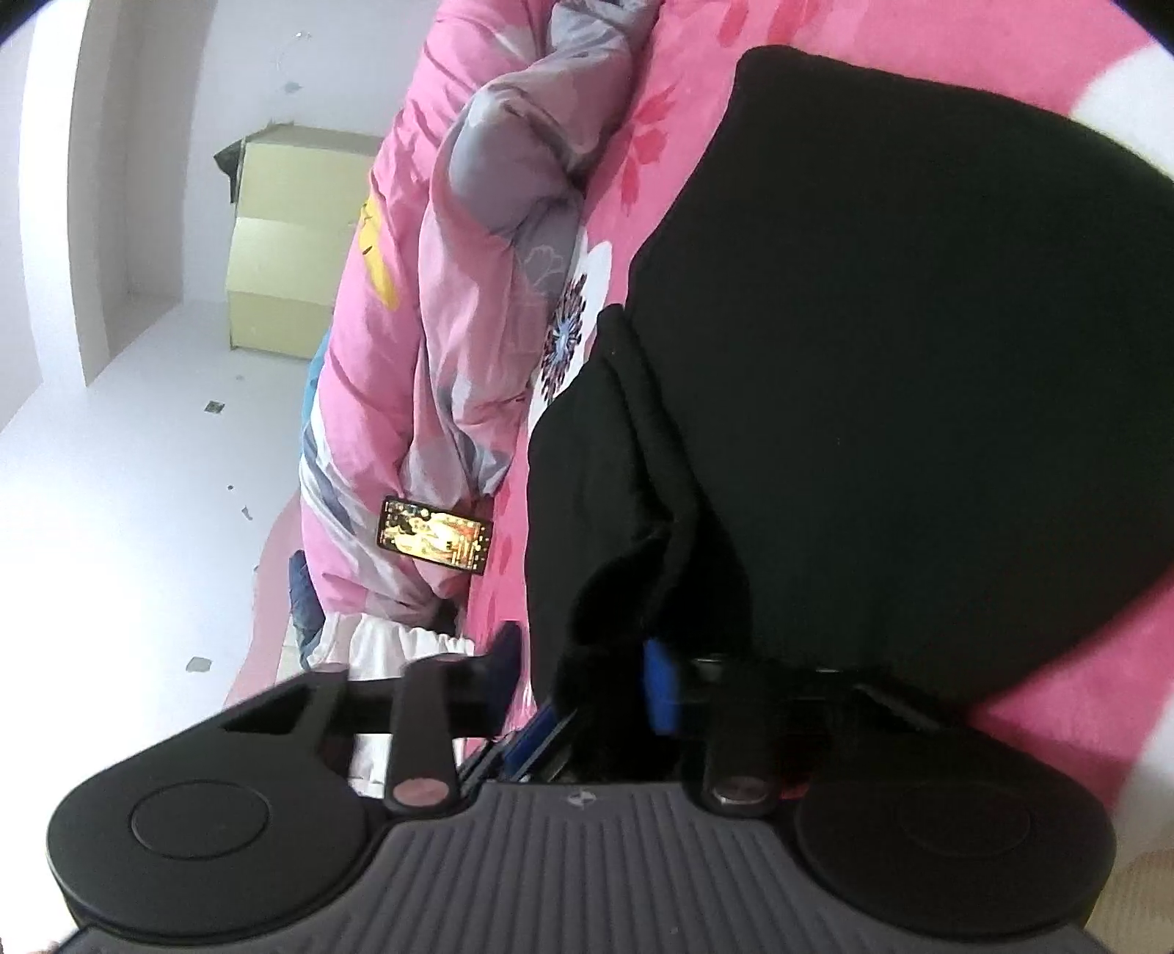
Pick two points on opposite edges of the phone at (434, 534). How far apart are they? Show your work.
Physical size: about 7.0 cm
Edges: (427, 561), (441, 510)
Size in pixels = sqrt((441 - 427)^2 + (561 - 510)^2) = 53 px
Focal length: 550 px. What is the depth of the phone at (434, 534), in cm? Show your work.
Distance from the camera = focal length * physical size / size in pixels = 550 * 7.0 / 53 = 72.6 cm
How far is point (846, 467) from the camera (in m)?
0.12
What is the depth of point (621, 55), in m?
0.38
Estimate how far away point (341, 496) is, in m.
0.68
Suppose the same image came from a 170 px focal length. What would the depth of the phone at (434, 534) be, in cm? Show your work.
Distance from the camera = focal length * physical size / size in pixels = 170 * 7.0 / 53 = 22.5 cm
